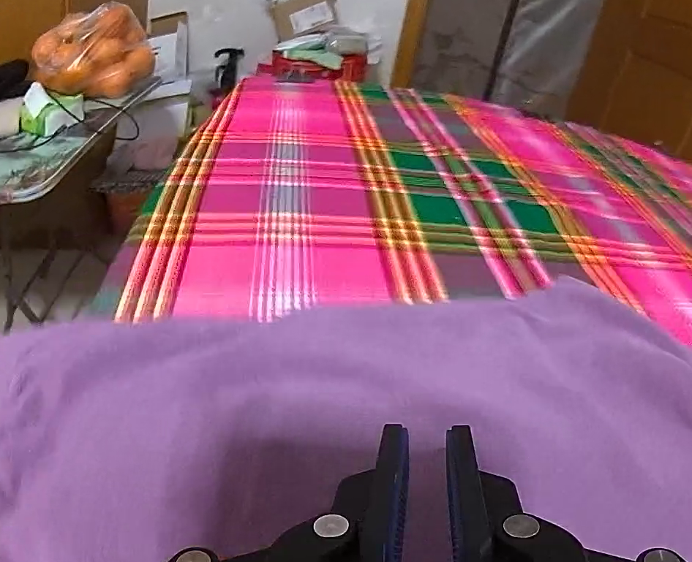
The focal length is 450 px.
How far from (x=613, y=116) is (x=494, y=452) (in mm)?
1675

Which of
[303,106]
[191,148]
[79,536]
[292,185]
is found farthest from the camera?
[303,106]

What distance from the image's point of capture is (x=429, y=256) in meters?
0.269

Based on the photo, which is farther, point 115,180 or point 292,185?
point 115,180

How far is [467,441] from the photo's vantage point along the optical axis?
0.104 m

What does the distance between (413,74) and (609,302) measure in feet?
5.626

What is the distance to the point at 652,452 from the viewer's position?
153 millimetres

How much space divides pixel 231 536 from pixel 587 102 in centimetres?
198.9

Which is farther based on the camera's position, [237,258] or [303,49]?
[303,49]

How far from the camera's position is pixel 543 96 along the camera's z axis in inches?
70.93

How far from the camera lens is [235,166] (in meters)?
0.332

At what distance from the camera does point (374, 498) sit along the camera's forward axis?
3.25 inches

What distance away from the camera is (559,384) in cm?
18.1

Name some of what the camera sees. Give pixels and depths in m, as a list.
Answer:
- plaid bed [404,199]: 0.317 m
- purple garment [302,403]: 0.159 m

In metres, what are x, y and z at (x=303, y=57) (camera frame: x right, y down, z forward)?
(-0.152, -0.675, 1.251)

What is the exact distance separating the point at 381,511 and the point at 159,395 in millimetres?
109

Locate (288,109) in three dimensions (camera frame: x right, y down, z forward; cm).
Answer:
(-6.5, -18.0, 45.0)

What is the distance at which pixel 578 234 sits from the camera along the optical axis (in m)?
0.312
